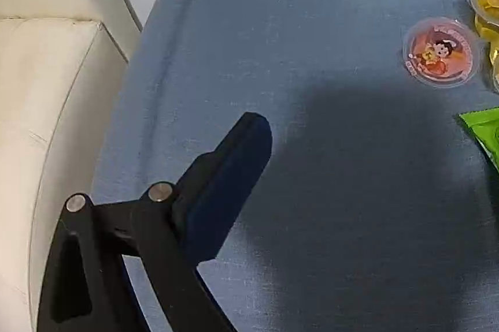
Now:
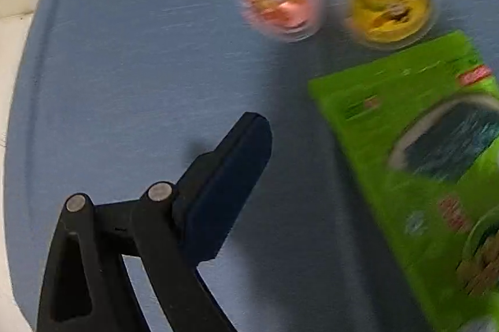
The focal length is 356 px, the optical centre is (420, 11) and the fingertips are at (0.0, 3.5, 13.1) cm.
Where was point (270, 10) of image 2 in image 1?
[432, 62]
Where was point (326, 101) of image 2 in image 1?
[481, 130]
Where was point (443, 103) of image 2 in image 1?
out of view
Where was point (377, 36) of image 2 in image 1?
out of view
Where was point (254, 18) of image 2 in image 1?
[415, 66]
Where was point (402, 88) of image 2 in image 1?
out of view
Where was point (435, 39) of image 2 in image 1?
out of view
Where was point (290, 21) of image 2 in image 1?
[446, 72]
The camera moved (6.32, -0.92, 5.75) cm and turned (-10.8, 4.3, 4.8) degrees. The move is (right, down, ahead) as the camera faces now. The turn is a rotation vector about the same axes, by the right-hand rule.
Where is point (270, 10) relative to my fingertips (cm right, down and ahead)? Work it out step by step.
Same point in image 1: (432, 62)
Lens distortion: small
With the camera's turn undone = (432, 62) rotated by (10.8, -4.3, -4.8) degrees = (407, -5)
Parallax in x = 407 - 270 = 137 px
Pixels from centre = 407 - 420 = -13 px
Depth = (focal length · move right - pixels from centre · move ahead) / parallax = (356 · 6.32 - (-13) · 5.75) / 137 = (2249.92 - (-74.75)) / 137 = 2324.67 / 137 = 17.0 cm
Right of the camera ≈ -7.6 cm
Down from the camera ≈ 0.0 cm
From the fingertips = (right, down, depth) - fingertips = (-7.6, 0.0, 17.0) - (0.0, 3.5, 13.1) = (-7.6, -3.5, 3.9) cm
Is that point where the fingertips would close? no
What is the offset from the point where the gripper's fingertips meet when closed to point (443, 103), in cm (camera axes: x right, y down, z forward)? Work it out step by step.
Same point in image 1: out of view, so can't triangulate
Estimated depth ≈ 14.5 cm
Right of the camera = (x - centre x) · depth / focal length = (443 - 420) · 14.5 / 356 = 0.9 cm
Down from the camera = (y - centre y) · depth / focal length = (103 - 11) · 14.5 / 356 = 3.7 cm
From the fingertips = (right, down, depth) - fingertips = (0.9, 3.7, 14.5) - (0.0, 3.5, 13.1) = (0.9, 0.2, 1.4) cm
Is that point where the fingertips would close? maybe
